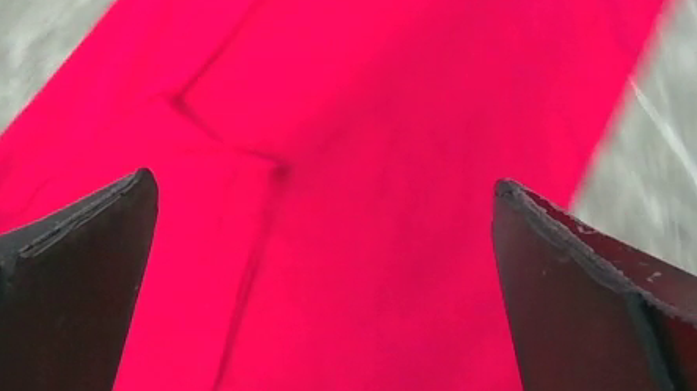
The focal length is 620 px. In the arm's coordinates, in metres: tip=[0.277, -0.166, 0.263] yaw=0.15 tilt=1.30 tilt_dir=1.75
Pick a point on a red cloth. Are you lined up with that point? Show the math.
Red cloth: pixel (402, 19)
Where the gripper would land, going straight down: (372, 313)
Error right in the image ≈ 0.023 m
Error up in the image ≈ 0.205 m
Image right, in the arm's axes = (cos(yaw), sin(yaw)) = (cos(0.15), sin(0.15)) = (0.989, 0.149)
Image up, in the arm's axes = (-sin(yaw), cos(yaw)) = (-0.149, 0.989)
Move = error right × image right + error up × image up = 0.023 × (0.989, 0.149) + 0.205 × (-0.149, 0.989) = (-0.008, 0.206) m
New position = tip + move = (0.277, -0.166) + (-0.008, 0.206) = (0.269, 0.040) m
Distance to move = √((-0.008)² + 0.206²) = 0.206 m
Lined up (within 0.02 m)? 0.206 ≥ 0.02, so no
